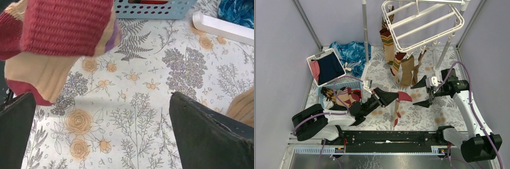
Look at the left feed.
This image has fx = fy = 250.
How far ahead, along the approach direction, is the light blue basket at (160, 2) from the gripper fingers in mm? Digits only.
317
Does the light blue basket at (160, 2) appear on the left or right relative to the tool tip?
right
